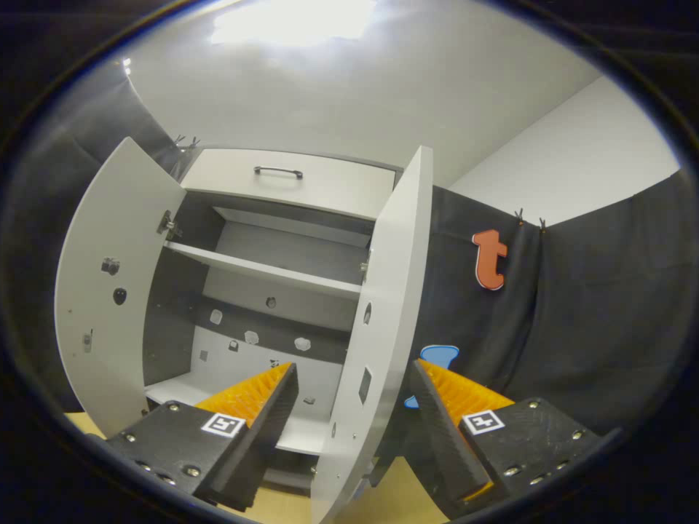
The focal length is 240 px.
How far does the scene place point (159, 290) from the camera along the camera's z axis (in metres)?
0.43

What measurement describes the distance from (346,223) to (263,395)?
1.390 ft

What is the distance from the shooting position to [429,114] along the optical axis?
1507 millimetres

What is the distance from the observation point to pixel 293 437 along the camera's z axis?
0.40 meters

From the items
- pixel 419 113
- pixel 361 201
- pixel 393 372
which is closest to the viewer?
pixel 393 372

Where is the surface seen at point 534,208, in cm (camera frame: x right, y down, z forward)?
(115.3, -38.8, 108.6)

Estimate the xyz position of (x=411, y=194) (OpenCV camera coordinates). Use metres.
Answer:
(0.062, -0.077, 0.220)

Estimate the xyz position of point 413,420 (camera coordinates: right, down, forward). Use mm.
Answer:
(230, 646, 636)

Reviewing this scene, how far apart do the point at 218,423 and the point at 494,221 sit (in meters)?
1.04

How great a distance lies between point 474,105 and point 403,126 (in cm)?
68.6

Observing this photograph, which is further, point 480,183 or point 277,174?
point 480,183

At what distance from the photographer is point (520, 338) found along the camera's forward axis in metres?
0.67

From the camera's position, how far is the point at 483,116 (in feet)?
4.39

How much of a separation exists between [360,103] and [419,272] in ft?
6.69

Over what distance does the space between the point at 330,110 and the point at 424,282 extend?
188.8 centimetres

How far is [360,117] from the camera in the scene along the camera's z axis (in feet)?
5.58

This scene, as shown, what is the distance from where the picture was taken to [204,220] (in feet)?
1.88

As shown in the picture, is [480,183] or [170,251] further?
[480,183]

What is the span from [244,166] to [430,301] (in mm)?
696

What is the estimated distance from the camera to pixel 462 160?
1.94 metres

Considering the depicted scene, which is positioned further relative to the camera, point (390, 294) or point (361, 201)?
point (361, 201)

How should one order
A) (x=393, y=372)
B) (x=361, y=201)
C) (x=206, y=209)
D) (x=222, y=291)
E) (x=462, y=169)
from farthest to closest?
(x=462, y=169) → (x=222, y=291) → (x=206, y=209) → (x=361, y=201) → (x=393, y=372)

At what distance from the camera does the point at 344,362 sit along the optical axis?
2.103 ft
